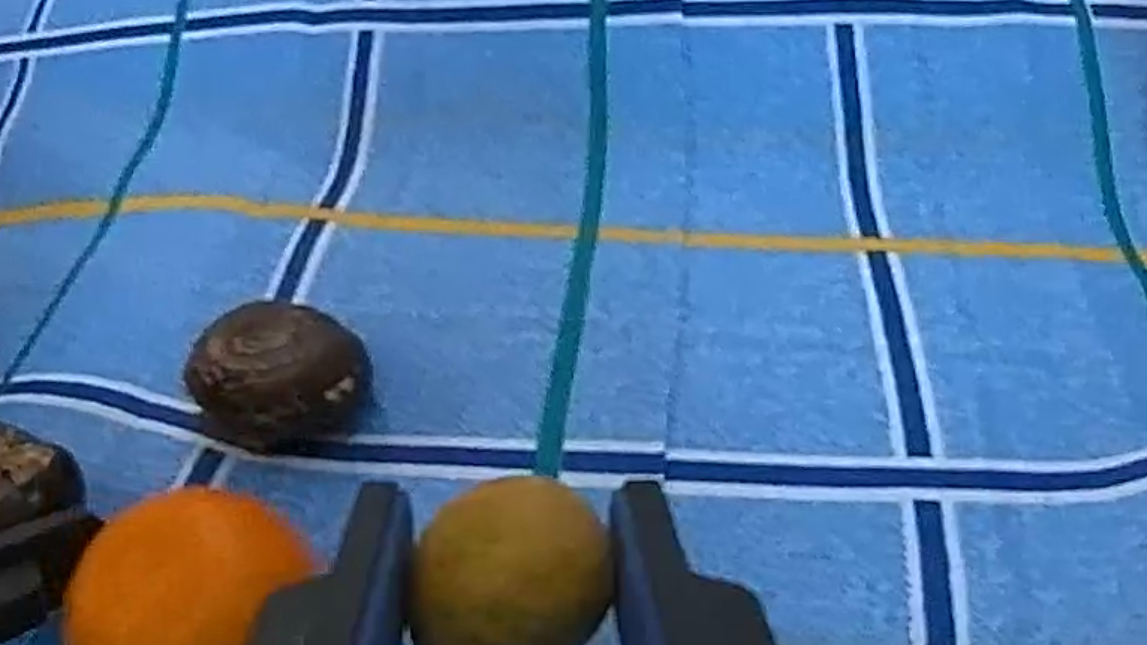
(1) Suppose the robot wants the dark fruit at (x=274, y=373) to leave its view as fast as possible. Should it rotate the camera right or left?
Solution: Right.
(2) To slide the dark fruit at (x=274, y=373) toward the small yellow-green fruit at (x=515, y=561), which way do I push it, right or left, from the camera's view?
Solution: Right.
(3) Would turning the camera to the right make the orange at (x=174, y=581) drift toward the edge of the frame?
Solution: Yes.
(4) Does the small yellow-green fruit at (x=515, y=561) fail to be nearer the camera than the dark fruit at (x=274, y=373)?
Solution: No.
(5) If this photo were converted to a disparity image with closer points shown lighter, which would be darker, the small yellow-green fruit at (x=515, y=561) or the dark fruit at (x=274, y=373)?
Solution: The dark fruit.
